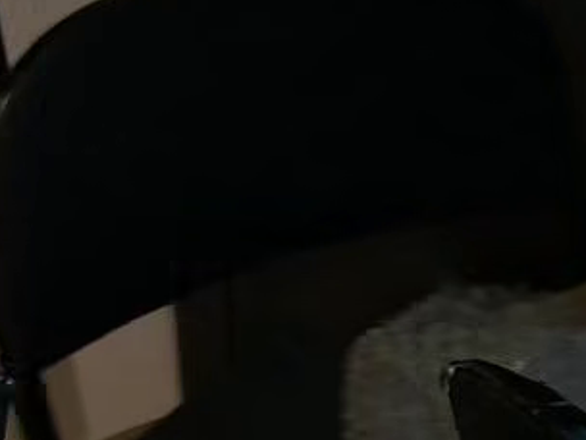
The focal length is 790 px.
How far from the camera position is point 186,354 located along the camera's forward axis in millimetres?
806

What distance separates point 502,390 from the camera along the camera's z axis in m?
0.103

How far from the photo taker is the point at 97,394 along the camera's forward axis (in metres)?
0.893

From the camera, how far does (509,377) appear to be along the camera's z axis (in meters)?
0.109

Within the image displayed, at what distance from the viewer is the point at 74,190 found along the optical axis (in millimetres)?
401

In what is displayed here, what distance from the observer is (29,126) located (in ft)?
1.264

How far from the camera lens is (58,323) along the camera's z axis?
1.347 feet
